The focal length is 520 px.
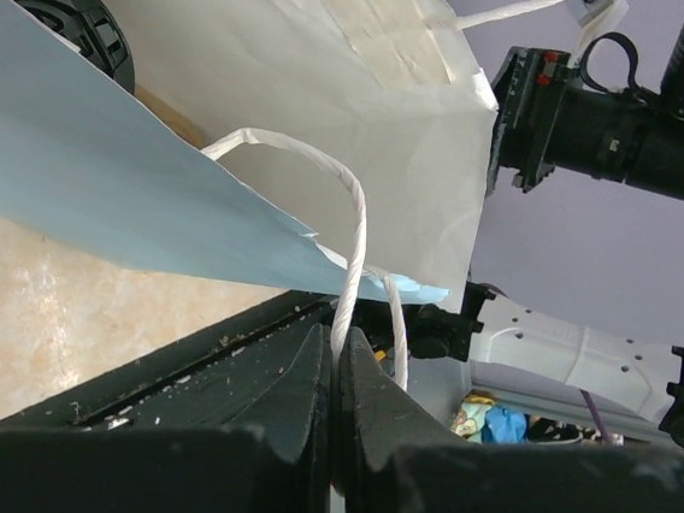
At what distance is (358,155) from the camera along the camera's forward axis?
305mm

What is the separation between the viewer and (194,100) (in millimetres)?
360

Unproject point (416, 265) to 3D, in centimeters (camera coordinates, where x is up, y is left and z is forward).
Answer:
(-0.5, -3.8, 26.8)

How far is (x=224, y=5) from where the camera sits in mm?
268

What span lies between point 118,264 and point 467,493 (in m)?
0.394

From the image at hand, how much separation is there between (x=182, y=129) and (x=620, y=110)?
0.307 meters

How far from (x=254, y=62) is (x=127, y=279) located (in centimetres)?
20.2

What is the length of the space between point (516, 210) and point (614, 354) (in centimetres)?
39.4

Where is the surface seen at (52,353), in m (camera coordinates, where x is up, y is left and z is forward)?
(-0.068, 0.202, 0.357)

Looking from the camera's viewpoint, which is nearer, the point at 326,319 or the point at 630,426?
the point at 326,319

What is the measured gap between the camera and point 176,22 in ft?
0.965

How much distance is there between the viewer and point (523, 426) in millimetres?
941

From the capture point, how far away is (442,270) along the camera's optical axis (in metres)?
0.265

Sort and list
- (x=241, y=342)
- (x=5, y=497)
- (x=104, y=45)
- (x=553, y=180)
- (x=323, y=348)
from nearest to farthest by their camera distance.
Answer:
1. (x=5, y=497)
2. (x=323, y=348)
3. (x=104, y=45)
4. (x=241, y=342)
5. (x=553, y=180)

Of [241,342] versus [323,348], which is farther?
[241,342]

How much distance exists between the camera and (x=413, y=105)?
0.280 meters

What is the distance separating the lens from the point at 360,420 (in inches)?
3.07

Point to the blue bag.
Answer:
(59, 160)
